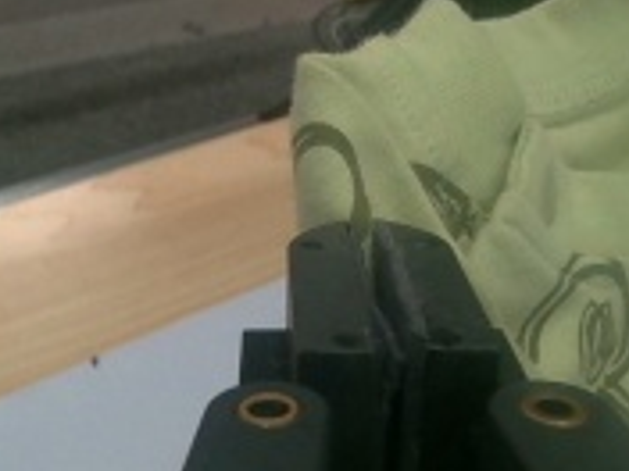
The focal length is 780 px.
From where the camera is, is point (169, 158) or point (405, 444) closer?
point (405, 444)

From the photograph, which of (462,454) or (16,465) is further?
(16,465)

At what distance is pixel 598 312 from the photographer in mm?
153

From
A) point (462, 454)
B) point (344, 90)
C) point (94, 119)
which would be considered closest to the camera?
point (462, 454)

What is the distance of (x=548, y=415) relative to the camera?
0.244ft

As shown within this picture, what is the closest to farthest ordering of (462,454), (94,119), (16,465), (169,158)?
(462,454), (16,465), (169,158), (94,119)

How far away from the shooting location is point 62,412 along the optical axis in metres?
0.239

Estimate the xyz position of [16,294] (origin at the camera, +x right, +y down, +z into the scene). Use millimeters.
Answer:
(-115, 23, 293)

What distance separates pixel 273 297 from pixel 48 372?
0.280ft

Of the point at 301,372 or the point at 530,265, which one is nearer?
the point at 301,372

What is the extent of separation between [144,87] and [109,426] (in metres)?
1.353

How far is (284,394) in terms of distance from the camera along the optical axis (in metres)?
0.077

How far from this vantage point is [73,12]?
1.658 meters

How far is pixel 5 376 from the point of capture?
0.876 ft

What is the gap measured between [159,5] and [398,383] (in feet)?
5.773

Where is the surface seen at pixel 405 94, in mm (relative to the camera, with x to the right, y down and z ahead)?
(18, -29, 162)

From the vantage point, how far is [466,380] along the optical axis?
0.264 ft

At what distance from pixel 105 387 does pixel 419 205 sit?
0.148 meters

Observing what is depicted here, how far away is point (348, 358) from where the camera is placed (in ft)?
0.268

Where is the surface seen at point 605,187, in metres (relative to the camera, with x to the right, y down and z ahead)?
(0.062, -0.010, 0.168)

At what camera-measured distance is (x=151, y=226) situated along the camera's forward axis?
0.331 m

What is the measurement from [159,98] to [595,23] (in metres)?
1.386

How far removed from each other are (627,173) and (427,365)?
10.9 centimetres
